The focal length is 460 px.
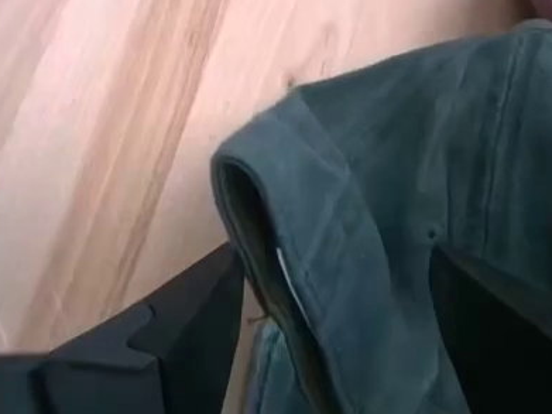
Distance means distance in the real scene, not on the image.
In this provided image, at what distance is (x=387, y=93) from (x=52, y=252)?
11.4 cm

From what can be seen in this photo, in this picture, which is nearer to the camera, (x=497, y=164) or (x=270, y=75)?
(x=497, y=164)

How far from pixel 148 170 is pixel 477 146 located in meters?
0.10

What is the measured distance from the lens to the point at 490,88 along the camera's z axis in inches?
5.31

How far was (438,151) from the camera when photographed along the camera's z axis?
0.14 meters

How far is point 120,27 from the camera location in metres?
0.16

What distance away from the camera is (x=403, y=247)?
0.448ft

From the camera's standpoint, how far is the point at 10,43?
147 millimetres

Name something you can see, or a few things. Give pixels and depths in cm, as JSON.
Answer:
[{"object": "tabletop", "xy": [58, 125], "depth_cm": 14.8}]

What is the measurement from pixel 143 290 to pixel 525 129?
0.421 ft

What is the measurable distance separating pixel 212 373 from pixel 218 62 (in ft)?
0.39

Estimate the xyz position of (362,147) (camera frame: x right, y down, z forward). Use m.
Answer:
(0.027, -0.018, 0.139)

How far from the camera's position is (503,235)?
13.2cm

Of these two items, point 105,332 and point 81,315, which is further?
point 81,315

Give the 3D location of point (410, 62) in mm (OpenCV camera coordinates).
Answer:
(43, -46, 142)

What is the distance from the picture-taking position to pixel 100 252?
14.7 cm

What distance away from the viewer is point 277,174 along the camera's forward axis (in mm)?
113

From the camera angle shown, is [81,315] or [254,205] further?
[81,315]
